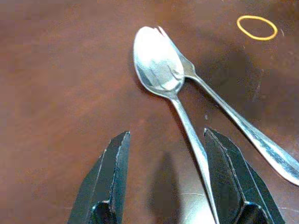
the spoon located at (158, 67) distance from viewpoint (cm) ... 18.5
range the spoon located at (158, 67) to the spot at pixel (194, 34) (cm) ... 6.8
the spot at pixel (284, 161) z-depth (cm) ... 14.4
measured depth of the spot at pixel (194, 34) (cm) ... 22.0
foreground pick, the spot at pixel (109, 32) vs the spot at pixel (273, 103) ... spot at pixel (273, 103)
